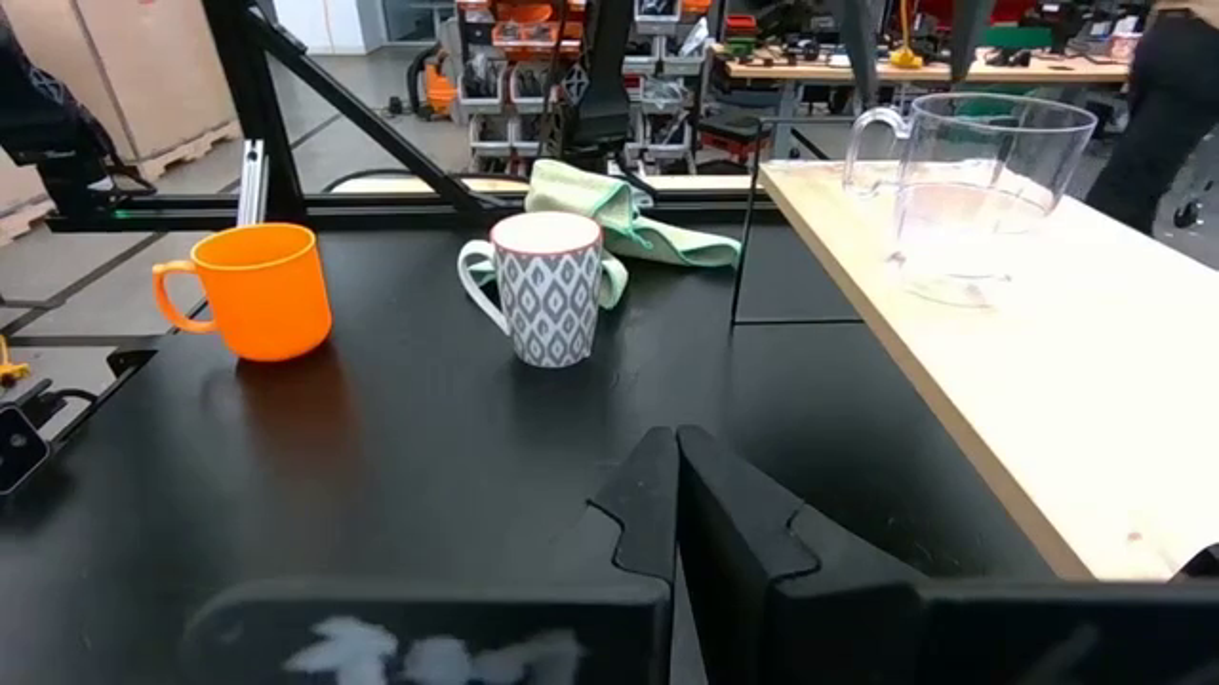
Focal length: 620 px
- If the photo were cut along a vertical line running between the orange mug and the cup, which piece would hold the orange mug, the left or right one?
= left
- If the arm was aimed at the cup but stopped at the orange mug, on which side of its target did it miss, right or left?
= left
